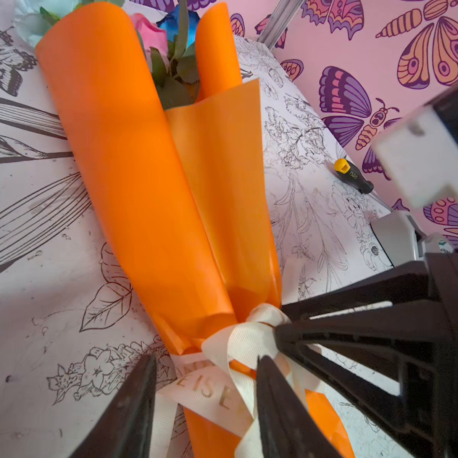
Prompt: Please estimate how far the cream ribbon at (246, 336) lies ahead of the gripper tips along its pointing axis.
Response: around 4.0 cm

Prompt: Does reaching the cream ribbon at (246, 336) mean moving the hand left or right?
Response: right

